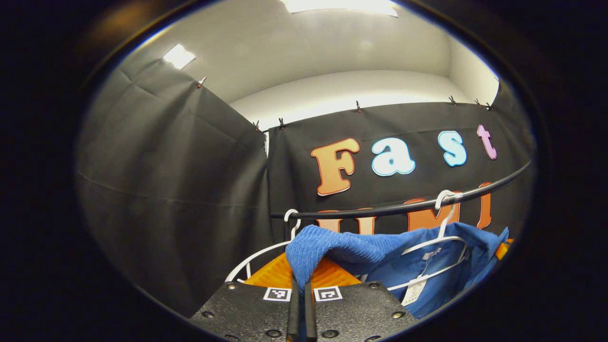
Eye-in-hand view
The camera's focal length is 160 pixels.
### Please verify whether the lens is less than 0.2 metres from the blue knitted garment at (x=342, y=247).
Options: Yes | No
Yes

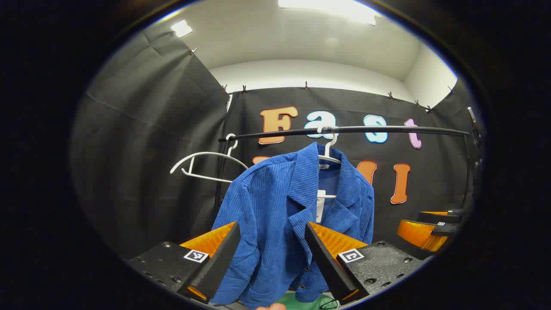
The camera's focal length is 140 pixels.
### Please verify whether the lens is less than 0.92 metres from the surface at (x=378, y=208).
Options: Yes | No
Yes

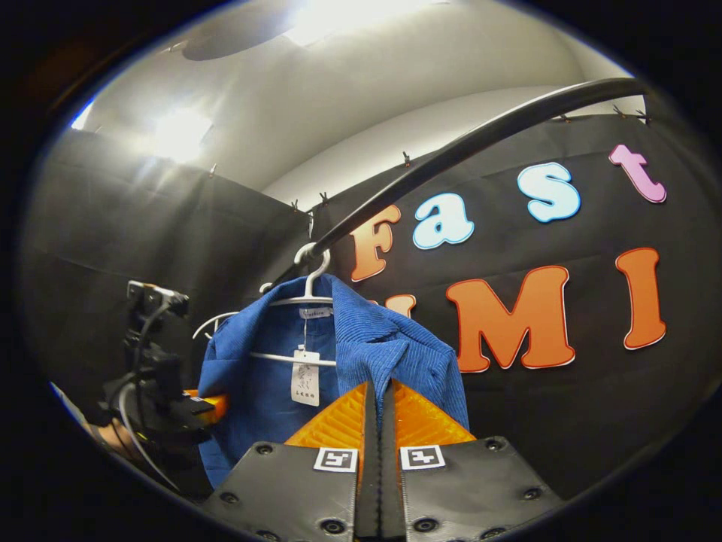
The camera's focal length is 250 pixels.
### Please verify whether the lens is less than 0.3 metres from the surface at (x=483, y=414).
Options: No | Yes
No

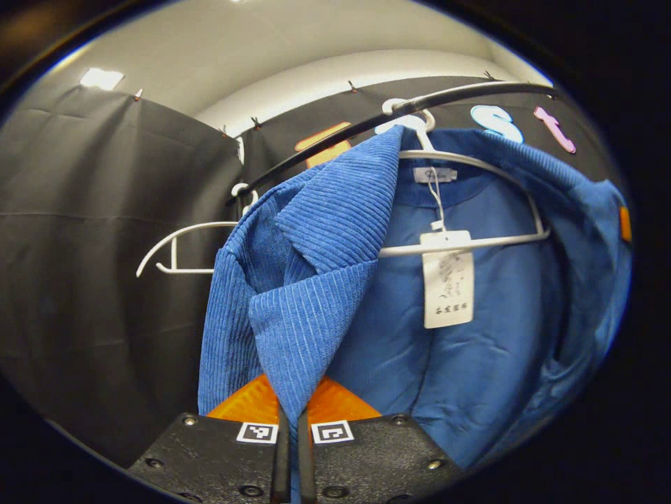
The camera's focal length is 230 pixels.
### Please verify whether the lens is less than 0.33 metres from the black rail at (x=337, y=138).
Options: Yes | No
Yes

